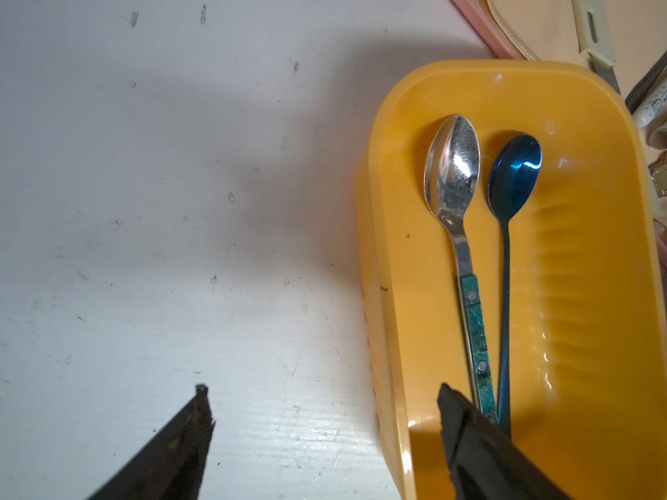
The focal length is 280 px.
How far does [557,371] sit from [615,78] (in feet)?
0.739

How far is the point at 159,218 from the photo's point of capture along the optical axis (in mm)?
163

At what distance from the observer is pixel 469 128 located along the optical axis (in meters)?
0.177

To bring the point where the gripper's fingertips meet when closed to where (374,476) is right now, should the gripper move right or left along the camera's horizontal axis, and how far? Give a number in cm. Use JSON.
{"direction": "right", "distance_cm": 3.1}

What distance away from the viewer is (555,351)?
0.213 metres

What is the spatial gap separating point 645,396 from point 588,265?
3.09 inches

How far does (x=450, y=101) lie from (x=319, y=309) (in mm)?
142

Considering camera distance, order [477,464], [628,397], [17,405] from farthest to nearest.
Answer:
[628,397]
[17,405]
[477,464]

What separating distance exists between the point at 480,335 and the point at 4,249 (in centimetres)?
29.1

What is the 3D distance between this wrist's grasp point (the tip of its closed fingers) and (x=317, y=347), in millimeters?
89

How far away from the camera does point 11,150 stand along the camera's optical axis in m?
0.146

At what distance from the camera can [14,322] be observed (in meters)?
0.145

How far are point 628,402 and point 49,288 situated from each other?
0.353 meters

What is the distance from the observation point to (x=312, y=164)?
0.185 meters

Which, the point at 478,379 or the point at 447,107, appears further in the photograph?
the point at 478,379

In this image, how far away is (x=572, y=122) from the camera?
6.99 inches

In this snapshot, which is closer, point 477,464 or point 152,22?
point 477,464

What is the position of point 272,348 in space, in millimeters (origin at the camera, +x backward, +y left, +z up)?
(-177, 39, -58)

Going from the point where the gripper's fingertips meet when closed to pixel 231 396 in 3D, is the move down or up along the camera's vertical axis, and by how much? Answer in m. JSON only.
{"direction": "down", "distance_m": 0.035}

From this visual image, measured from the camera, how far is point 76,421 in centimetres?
15.2

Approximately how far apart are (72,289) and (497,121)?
0.907ft

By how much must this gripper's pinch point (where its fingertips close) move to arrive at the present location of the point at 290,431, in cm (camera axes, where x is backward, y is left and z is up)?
(-8.3, 2.4, -6.0)

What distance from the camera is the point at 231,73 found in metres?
0.174

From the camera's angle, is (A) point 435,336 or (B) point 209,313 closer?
(B) point 209,313

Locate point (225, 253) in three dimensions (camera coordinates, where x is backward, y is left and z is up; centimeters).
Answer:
(-17.2, 6.8, -0.2)

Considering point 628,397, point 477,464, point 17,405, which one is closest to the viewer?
point 477,464

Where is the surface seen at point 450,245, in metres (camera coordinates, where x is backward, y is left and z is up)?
(-0.204, -0.084, 0.003)
